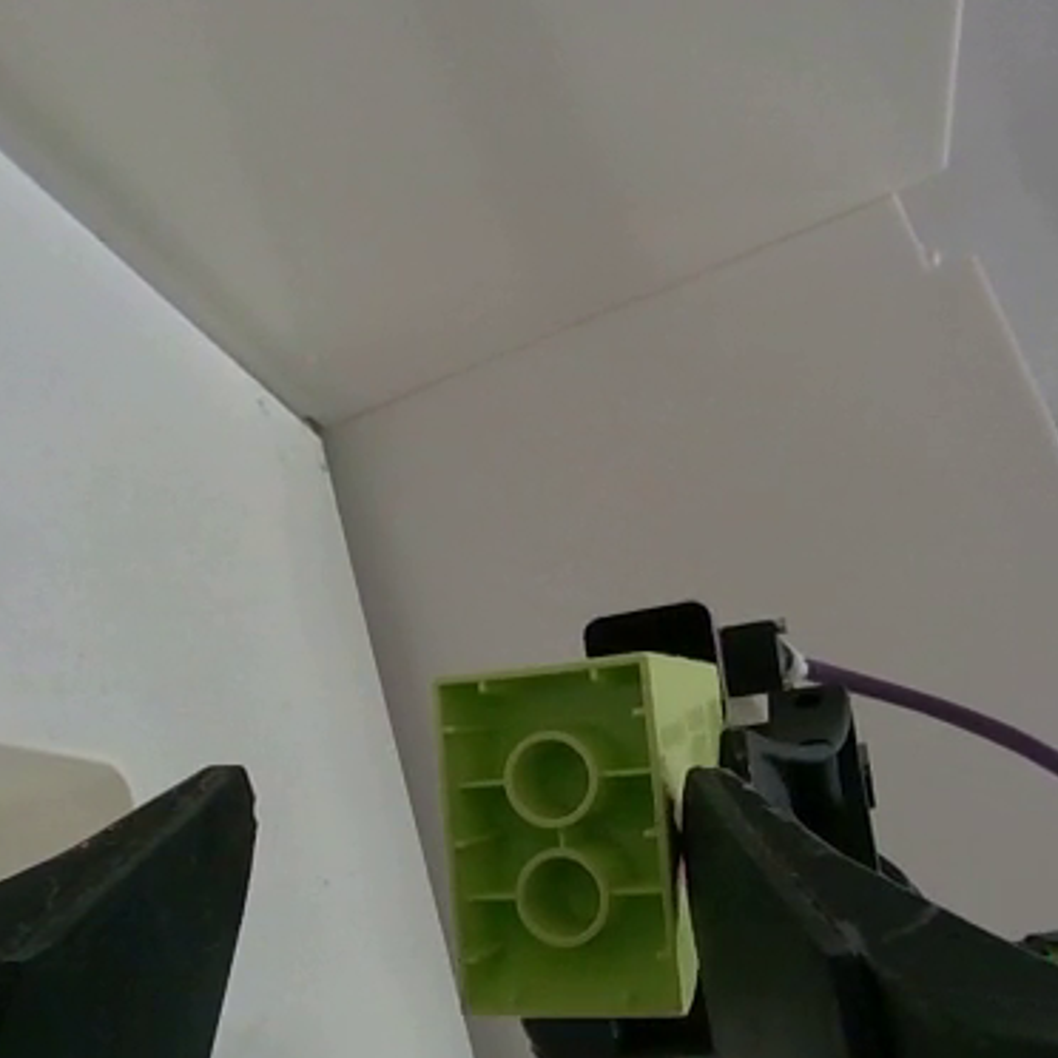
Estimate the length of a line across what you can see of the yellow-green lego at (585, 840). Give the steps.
Physical span: about 4.8 cm
Edge pixels: (577, 663), (594, 1016)
Apparent span = sqrt((594 - 577)^2 + (1016 - 663)^2) = 353 px
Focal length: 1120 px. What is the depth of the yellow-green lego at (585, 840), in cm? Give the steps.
Distance = focal length * physical span / apparent span = 1120 * 4.8 / 353 = 15.2 cm
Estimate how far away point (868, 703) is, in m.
0.801
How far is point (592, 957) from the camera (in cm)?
15.1
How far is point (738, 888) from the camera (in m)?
0.112
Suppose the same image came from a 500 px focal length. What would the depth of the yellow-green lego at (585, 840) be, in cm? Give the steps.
Distance = focal length * physical span / apparent span = 500 * 4.8 / 353 = 6.8 cm
